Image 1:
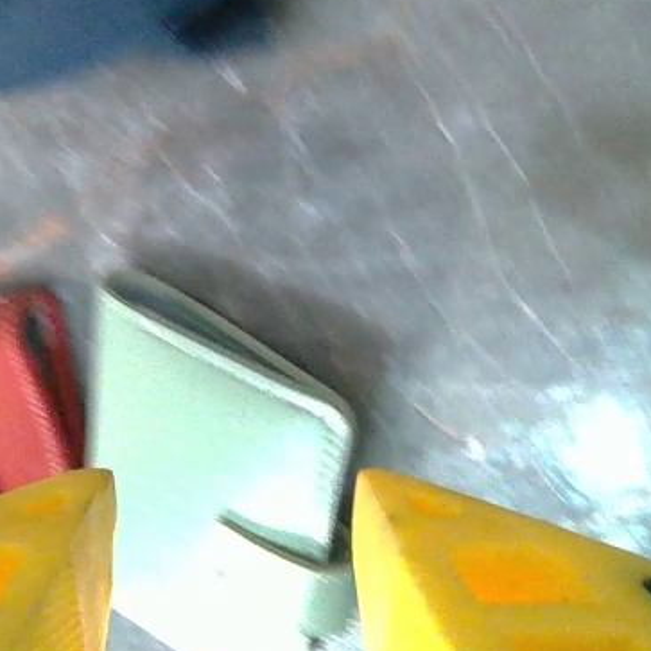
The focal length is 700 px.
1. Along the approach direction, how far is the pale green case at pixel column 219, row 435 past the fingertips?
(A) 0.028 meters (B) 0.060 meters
B
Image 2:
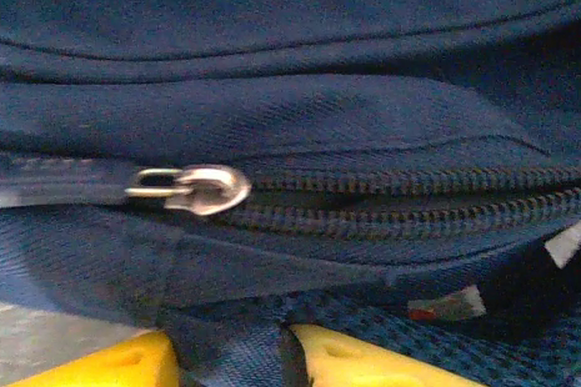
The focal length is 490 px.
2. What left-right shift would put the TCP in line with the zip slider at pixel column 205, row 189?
0.007 meters left
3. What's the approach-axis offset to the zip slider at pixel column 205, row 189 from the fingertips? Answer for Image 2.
0.009 meters
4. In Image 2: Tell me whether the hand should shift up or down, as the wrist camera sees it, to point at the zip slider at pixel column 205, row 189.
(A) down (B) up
B
